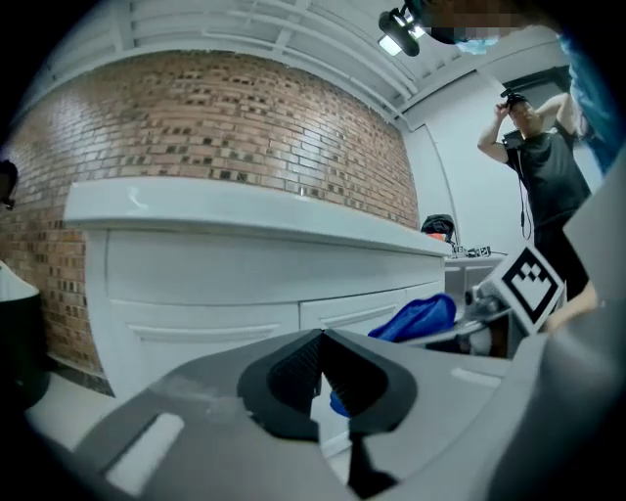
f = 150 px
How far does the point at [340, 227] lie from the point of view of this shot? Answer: 20.7 cm
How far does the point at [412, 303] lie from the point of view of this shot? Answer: 14.1 cm
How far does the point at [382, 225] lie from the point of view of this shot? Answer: 25.7 cm
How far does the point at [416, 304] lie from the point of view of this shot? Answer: 13.9 cm
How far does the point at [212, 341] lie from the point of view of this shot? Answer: 15.8 cm
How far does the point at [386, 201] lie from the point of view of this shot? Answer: 109.6 cm
